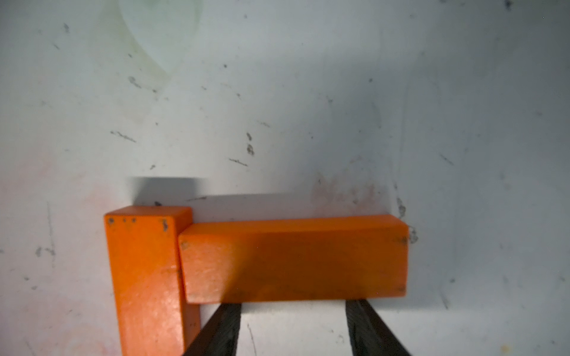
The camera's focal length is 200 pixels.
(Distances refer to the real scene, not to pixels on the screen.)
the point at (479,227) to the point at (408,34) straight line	8 centimetres
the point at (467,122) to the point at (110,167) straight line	16 centimetres
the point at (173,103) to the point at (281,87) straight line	5 centimetres
